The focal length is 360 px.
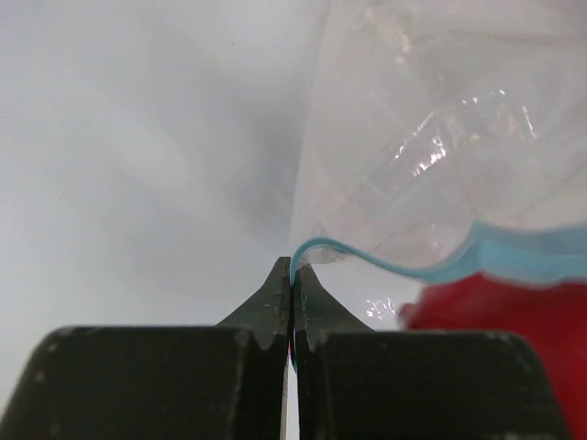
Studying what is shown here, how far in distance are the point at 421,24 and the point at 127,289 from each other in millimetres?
306

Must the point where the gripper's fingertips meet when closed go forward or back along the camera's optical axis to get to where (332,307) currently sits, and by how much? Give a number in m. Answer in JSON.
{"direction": "back", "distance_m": 0.057}

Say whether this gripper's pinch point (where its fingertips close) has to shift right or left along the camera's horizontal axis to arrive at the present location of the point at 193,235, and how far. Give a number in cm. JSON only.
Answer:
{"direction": "left", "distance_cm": 7.5}

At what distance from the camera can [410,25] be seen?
0.27 metres

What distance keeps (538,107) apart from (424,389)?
32.6 centimetres

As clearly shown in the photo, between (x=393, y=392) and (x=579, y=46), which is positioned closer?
(x=393, y=392)

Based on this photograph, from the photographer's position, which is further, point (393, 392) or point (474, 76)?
point (474, 76)

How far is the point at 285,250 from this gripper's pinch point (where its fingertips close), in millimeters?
136

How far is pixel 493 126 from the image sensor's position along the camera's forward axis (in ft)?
0.92

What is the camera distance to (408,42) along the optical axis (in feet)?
0.87

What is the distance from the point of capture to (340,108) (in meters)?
0.27

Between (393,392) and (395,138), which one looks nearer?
(393,392)

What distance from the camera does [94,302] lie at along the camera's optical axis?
0.924 ft

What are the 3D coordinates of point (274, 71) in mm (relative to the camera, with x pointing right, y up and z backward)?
(-12, 113, -269)

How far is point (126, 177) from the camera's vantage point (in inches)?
10.74

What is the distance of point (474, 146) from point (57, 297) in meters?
0.35

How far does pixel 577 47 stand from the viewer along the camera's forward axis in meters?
0.27

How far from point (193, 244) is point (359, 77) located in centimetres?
18.1

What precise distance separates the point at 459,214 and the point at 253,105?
185mm

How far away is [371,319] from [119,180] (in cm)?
22.8

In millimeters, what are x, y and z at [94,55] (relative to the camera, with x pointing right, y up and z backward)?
(-149, 124, -268)

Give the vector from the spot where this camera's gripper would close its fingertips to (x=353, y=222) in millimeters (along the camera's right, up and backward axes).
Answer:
(51, 16, -131)

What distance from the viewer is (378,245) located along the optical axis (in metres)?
0.28

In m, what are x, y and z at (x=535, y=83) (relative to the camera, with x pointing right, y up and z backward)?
(0.192, 0.107, -0.274)

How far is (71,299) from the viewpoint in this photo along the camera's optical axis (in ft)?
0.92
